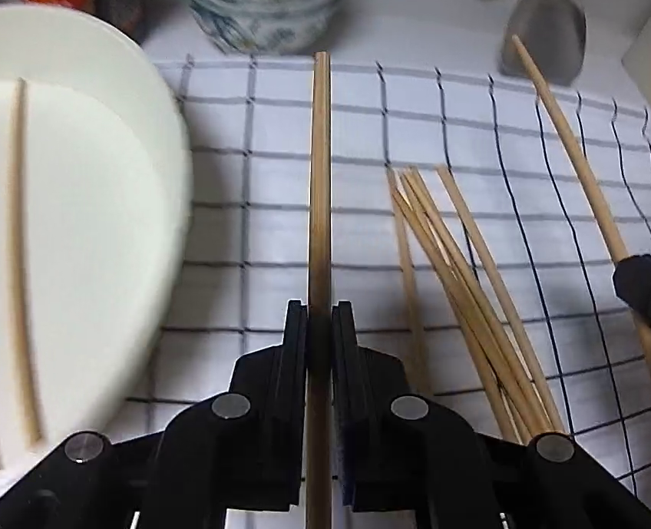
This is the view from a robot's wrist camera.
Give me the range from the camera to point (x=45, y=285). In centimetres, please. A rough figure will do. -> 21 cm, roughly.
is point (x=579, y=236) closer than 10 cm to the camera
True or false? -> false
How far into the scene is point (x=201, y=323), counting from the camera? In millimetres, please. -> I'd say 239 mm.
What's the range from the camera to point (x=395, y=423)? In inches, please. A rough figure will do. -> That's 3 in.
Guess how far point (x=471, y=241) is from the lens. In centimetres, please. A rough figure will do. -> Approximately 30 cm.
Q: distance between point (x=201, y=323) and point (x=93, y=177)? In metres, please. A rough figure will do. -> Roughly 0.10 m.
